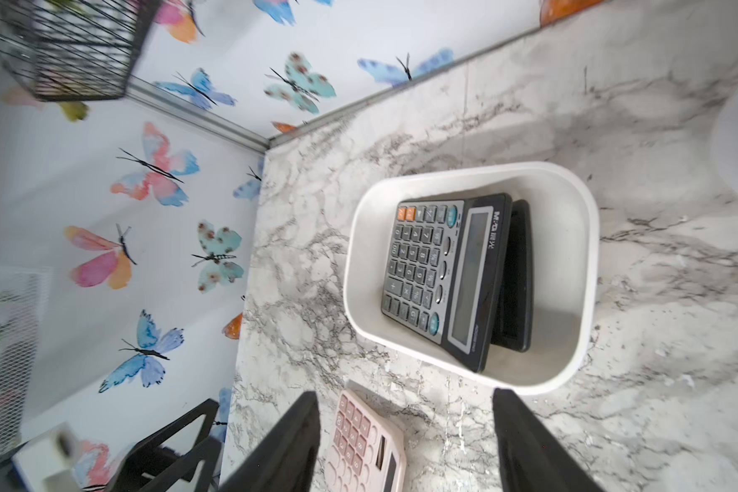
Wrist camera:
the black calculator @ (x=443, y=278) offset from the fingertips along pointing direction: 6.0 in
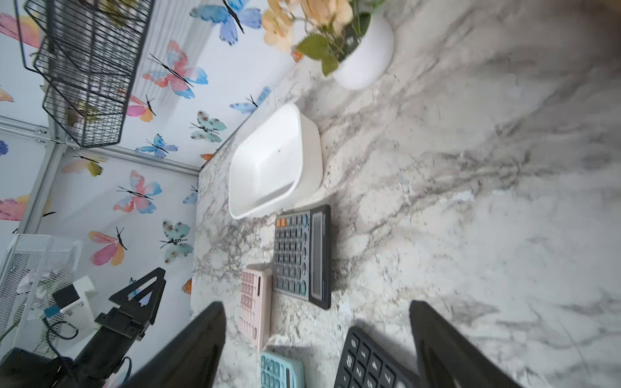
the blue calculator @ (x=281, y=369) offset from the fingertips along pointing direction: 4.9 in
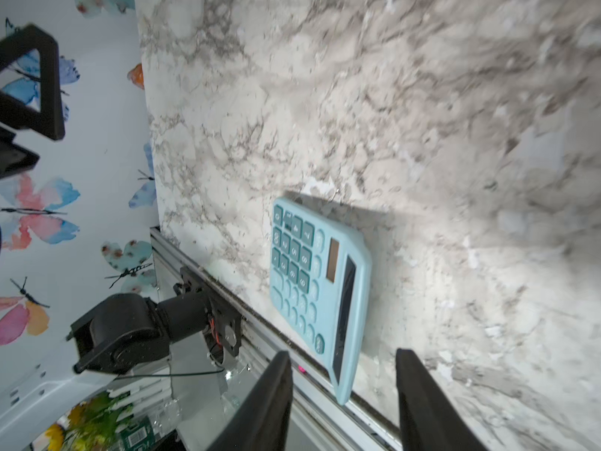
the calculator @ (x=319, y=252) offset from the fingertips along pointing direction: 4.4 in
